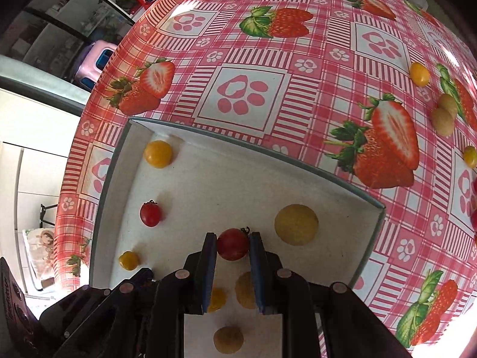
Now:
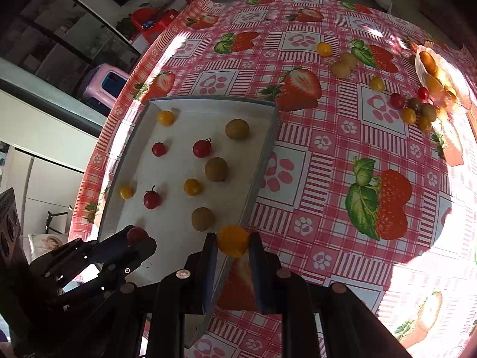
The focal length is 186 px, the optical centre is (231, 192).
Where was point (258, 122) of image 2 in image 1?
[331, 206]
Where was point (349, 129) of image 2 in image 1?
[436, 230]
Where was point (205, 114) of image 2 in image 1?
[230, 161]
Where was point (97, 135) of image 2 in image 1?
hidden
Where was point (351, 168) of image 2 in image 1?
[420, 285]
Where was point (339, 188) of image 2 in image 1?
[399, 309]
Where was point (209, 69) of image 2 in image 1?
[234, 62]
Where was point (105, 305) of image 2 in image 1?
on the gripper
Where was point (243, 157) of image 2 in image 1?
[298, 267]
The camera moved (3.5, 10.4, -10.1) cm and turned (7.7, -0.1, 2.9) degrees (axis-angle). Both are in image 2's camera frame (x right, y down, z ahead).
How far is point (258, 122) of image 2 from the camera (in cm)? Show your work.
In image 1: (331, 206)
Lens distortion: too large to triangulate
Estimated depth: about 21.0 cm
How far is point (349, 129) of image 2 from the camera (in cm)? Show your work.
In image 1: (436, 230)
Lens distortion: too large to triangulate
Estimated depth: about 17.3 cm
